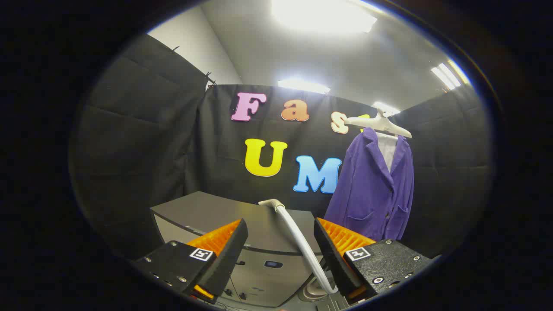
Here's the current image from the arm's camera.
farther of the spot at pixel (359, 87) and the purple jacket: the spot at pixel (359, 87)
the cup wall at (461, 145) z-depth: not in this picture
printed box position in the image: printed box not visible
the grey cabinet at (207, 211) camera depth: 400 millimetres
